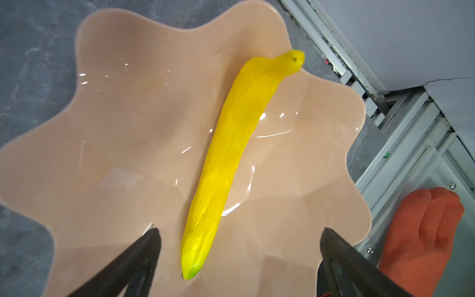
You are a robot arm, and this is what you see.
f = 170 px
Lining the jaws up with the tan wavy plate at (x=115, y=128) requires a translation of 97 millimetres to the left and 40 millimetres up.
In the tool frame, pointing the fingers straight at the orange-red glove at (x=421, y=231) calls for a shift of 240 millimetres to the right and 106 millimetres down.
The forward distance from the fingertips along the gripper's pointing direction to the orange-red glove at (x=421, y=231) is 88 millimetres.
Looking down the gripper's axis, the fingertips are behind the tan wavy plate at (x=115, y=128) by 58 millimetres.
